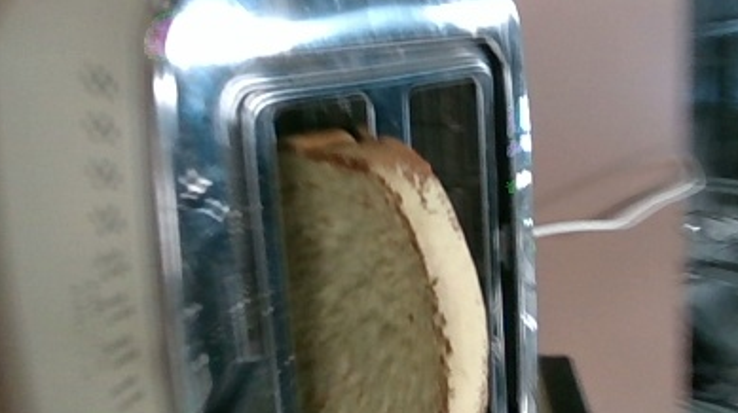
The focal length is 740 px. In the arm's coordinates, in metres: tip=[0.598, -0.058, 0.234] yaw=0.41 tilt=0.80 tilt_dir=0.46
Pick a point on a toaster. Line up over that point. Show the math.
Toaster: at (50, 233)
Spot straight below the gripper: (255, 323)
Error right in the image: about -0.023 m
Error up in the image: about 0.015 m
Image right, in the arm's axes = (cos(yaw), sin(yaw)) = (cos(0.41), sin(0.41)) = (0.917, 0.399)
Image up, in the arm's axes = (-sin(yaw), cos(yaw)) = (-0.399, 0.917)
Move = error right * image right + error up * image up = -0.023 * (0.917, 0.399) + 0.015 * (-0.399, 0.917) = (-0.027, 0.005) m
Goal = tip + move = (0.598, -0.058) + (-0.027, 0.005) = (0.571, -0.053) m
Length of the move = sqrt((-0.027)^2 + 0.005^2) = 0.027 m
Lined up to begin with (within 0.02 m)? 0.027 >= 0.02, so no
